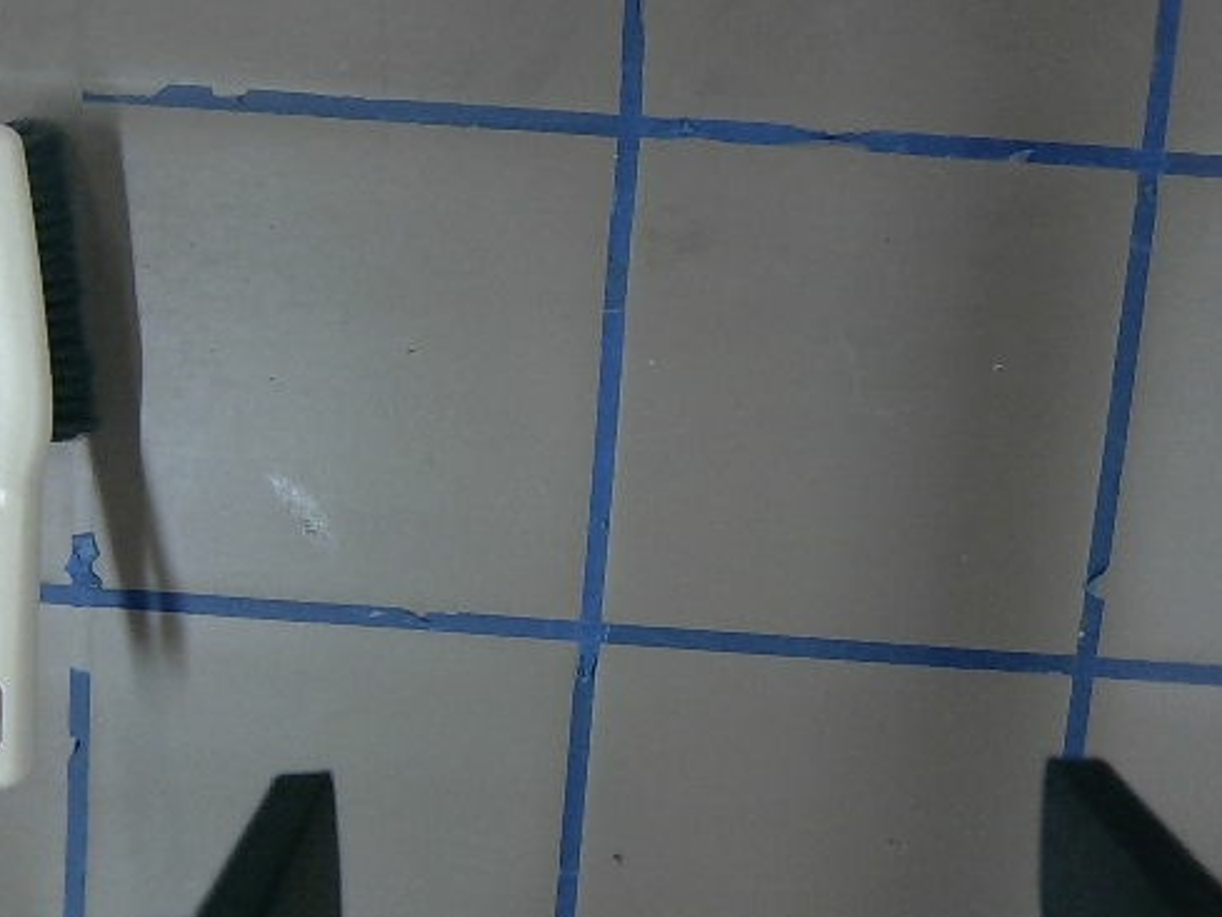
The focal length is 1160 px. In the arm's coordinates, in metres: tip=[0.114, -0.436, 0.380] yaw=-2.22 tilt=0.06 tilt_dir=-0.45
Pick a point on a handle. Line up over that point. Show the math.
Handle: at (8, 530)
Where the gripper would land: (634, 455)
Gap right in the picture ~ -0.268 m
Gap up in the picture ~ -0.019 m
Picture right, in the arm's axes = (cos(yaw), sin(yaw)) = (cos(-2.22), sin(-2.22)) = (-0.605, -0.797)
Picture up, in the arm's axes = (-sin(yaw), cos(yaw)) = (0.797, -0.605)
Move = gap right * picture right + gap up * picture up = -0.268 * (-0.605, -0.797) + (-0.019) * (0.797, -0.605) = (0.147, 0.225) m
Target = tip + move = (0.114, -0.436) + (0.147, 0.225) = (0.261, -0.211) m
Length of the move = sqrt(0.147**2 + 0.225**2) = 0.269 m
Lined up already (within 0.02 m)? 0.269 >= 0.02, so no
